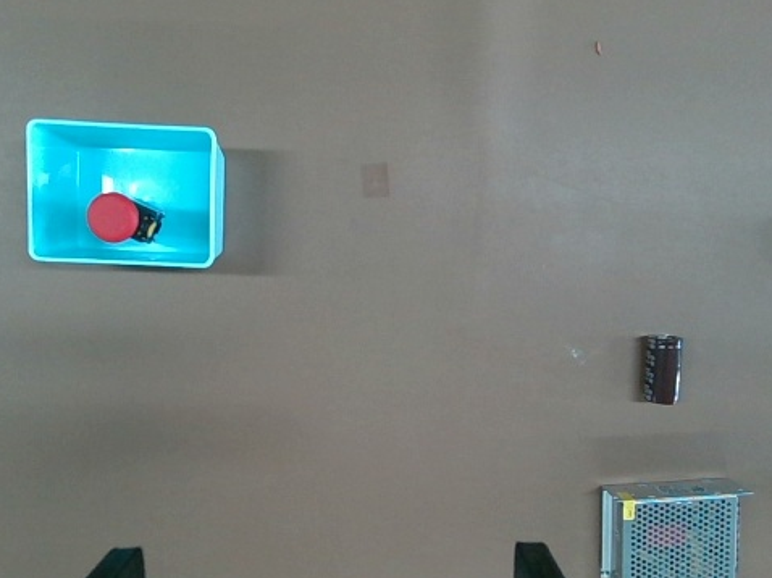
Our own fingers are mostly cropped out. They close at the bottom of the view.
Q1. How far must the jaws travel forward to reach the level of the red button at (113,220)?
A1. approximately 33 centimetres

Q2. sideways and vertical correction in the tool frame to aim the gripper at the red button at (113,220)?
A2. left by 19 centimetres, up by 11 centimetres

